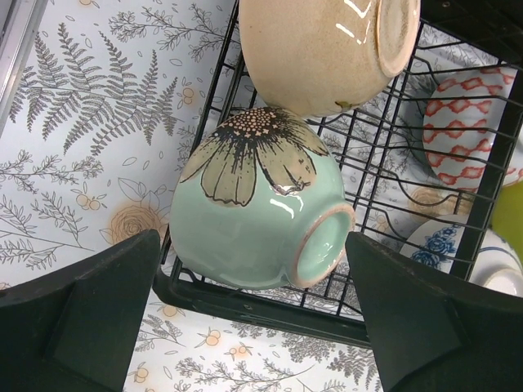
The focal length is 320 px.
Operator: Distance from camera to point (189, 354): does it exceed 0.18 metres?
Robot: yes
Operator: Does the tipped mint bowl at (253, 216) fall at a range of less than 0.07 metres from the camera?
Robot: no
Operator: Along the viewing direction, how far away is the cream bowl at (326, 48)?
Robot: It's 0.157 metres away.
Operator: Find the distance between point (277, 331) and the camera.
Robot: Looks like 0.300 metres.
